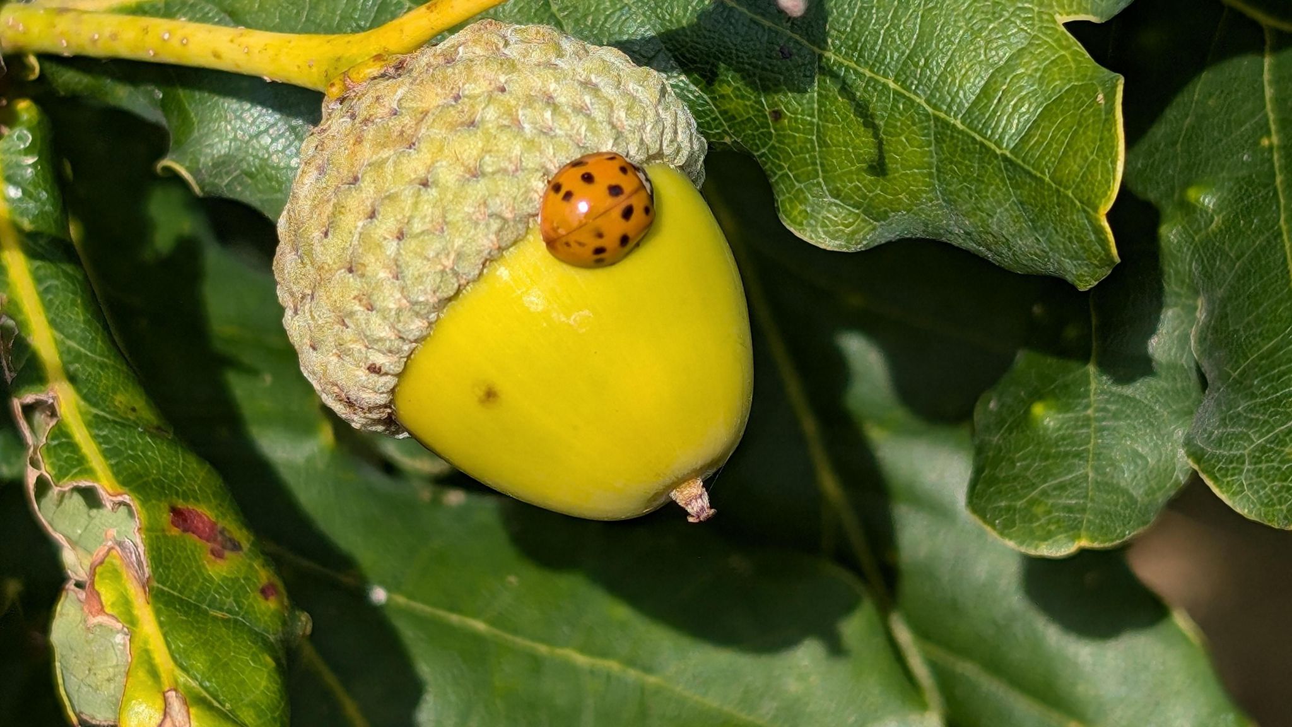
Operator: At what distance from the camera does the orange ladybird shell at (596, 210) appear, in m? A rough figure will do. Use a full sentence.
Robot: Measured from the camera, the orange ladybird shell at (596, 210) is 0.08 meters away.
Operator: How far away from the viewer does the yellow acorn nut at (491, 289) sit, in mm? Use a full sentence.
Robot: In this image, the depth of the yellow acorn nut at (491, 289) is roughly 84 millimeters.
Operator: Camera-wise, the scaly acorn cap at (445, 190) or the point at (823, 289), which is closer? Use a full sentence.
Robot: Looking at the scaly acorn cap at (445, 190) and the point at (823, 289), what sits nearer the lens is the scaly acorn cap at (445, 190).
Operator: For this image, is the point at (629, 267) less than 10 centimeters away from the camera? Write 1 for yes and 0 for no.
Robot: 1
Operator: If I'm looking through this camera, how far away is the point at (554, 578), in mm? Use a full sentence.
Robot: The distance from the camera to the point at (554, 578) is 125 millimeters.
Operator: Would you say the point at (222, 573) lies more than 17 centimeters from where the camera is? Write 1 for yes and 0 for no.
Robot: 0
